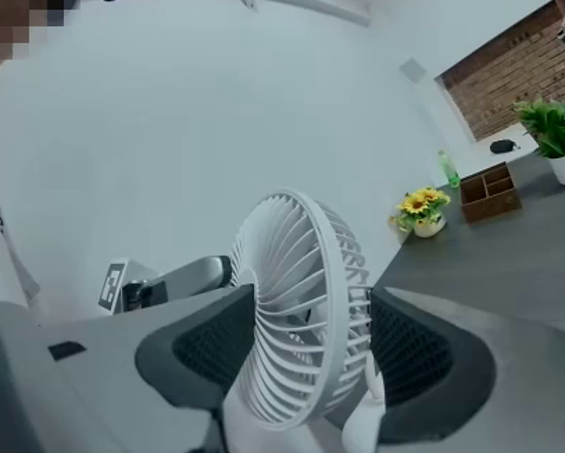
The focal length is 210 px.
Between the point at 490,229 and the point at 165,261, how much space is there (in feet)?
2.801

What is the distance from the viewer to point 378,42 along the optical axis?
1372 millimetres

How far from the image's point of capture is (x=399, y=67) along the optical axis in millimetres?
1399

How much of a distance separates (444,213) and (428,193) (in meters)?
0.192

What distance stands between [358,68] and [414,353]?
136.5 centimetres

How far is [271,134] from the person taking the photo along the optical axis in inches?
22.15

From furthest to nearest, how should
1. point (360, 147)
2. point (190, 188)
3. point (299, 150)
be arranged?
point (360, 147) → point (299, 150) → point (190, 188)

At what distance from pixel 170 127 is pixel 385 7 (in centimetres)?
242.1

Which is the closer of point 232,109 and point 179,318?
point 179,318

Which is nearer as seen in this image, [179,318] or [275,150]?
[179,318]

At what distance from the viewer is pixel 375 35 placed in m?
1.363

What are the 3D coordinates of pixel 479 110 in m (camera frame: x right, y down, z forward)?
(1.844, -1.006, 1.299)

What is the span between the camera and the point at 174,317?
79 millimetres

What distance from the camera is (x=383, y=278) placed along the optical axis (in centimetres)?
64.2

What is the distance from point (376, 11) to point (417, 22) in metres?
0.412

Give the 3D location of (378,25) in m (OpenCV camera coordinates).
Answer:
(0.887, -1.861, 1.319)

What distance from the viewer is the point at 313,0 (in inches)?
34.33

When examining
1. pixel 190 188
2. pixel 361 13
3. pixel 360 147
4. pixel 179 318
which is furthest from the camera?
pixel 361 13

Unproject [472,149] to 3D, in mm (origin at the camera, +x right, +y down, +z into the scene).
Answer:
(1480, -541, 1202)

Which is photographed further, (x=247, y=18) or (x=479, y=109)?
(x=479, y=109)

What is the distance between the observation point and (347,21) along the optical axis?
113.3cm

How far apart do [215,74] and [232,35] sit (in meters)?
0.235

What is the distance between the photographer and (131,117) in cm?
38.0
